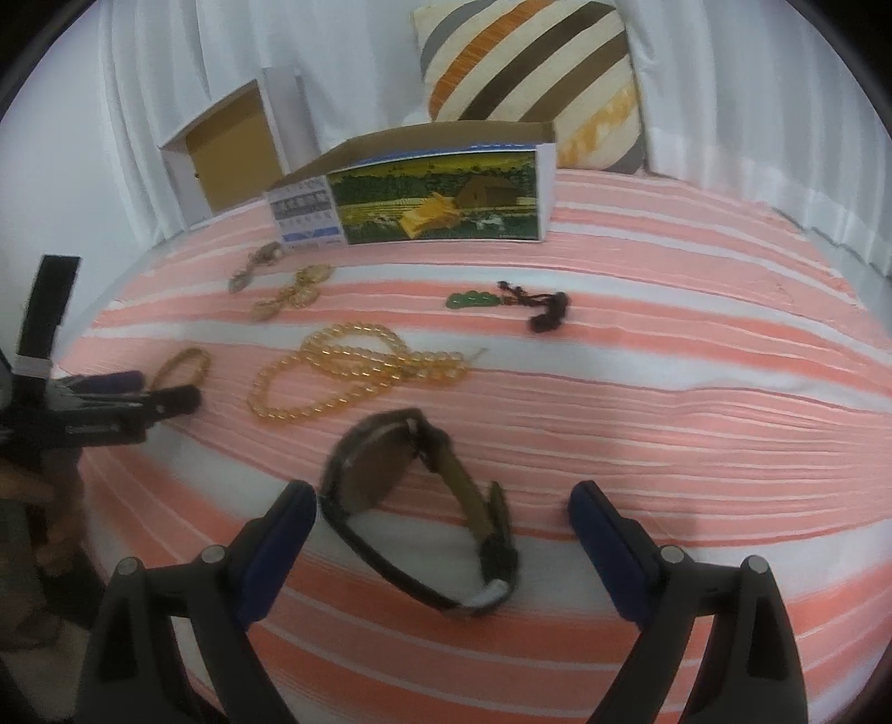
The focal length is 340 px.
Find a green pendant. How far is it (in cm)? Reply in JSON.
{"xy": [472, 297], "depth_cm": 21.1}
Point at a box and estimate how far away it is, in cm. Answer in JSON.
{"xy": [460, 179], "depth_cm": 23.6}
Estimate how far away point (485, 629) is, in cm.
8.7
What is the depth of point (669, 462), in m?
0.116
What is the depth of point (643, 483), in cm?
11.3
